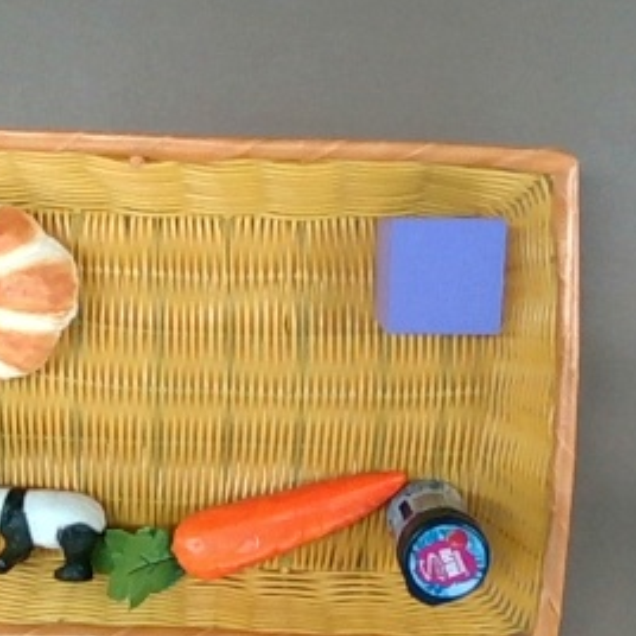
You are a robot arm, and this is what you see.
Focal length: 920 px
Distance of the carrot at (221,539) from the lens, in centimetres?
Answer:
53.6 centimetres from the camera.
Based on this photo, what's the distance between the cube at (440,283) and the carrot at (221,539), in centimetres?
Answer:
It comes to 19.2 centimetres.
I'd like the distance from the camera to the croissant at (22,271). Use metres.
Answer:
The camera is 0.497 metres from the croissant at (22,271).
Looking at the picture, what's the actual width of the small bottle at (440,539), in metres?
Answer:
0.045 metres wide.
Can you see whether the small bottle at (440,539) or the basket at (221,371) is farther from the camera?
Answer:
The farther one is the basket.
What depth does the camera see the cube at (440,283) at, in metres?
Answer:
Depth: 0.483 metres.
